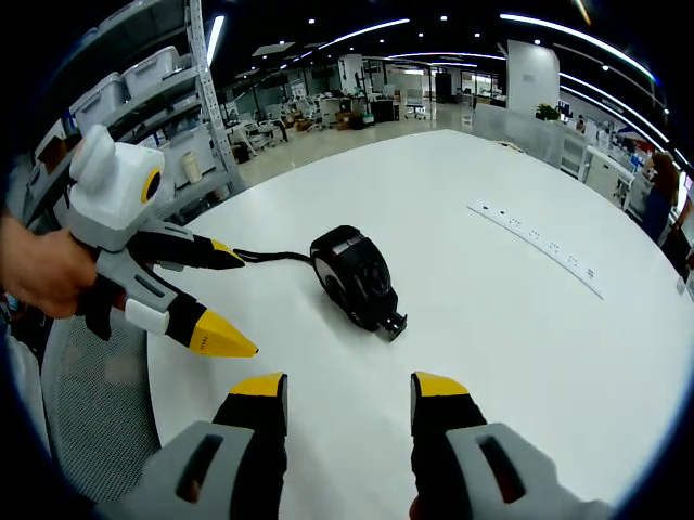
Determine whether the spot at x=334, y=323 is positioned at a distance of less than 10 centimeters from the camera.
no
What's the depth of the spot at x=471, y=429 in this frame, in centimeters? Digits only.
5.1
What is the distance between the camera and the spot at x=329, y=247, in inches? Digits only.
7.8
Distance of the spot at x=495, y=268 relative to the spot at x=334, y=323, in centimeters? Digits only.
21.7
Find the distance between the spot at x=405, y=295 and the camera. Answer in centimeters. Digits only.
25.3
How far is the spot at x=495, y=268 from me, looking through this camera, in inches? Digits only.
10.3
